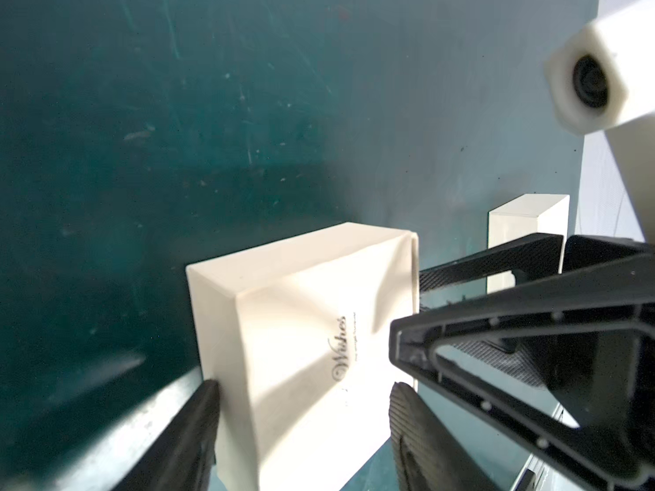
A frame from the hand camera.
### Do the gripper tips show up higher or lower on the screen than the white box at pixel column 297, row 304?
Lower.

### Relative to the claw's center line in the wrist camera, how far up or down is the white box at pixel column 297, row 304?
Up 3.0 centimetres.

